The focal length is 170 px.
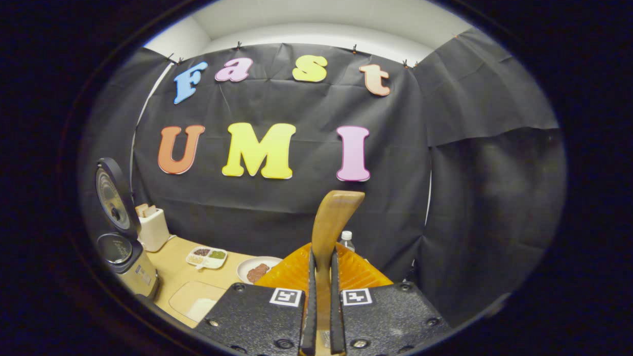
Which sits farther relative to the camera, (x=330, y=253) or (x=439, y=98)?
(x=439, y=98)

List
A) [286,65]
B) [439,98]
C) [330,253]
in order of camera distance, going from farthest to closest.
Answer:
[286,65], [439,98], [330,253]

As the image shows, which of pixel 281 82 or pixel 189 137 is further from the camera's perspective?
pixel 281 82

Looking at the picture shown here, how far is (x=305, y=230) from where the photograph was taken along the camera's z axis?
747 mm

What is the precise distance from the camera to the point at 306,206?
0.751 meters

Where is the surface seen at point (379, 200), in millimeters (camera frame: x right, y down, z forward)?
(308, 125, 758)

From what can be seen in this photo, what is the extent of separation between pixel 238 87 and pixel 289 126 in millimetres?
430

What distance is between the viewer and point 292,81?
764mm

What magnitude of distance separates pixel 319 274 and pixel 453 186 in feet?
2.732

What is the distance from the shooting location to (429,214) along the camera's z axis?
72.8cm

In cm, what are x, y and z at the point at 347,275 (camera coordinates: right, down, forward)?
(1.9, 6.8, 8.3)

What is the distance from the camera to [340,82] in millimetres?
799

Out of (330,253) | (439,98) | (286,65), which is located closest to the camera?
(330,253)

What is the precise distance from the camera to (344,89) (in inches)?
31.23

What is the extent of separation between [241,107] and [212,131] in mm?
211

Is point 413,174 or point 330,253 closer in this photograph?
point 330,253

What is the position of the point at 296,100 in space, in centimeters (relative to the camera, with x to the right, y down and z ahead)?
(-10.9, -46.1, 77.2)

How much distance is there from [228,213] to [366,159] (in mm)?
741

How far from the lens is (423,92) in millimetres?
750

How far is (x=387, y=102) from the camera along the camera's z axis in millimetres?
790

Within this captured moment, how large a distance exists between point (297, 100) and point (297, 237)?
790mm

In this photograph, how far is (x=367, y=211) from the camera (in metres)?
0.755

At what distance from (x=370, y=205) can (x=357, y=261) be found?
704 millimetres
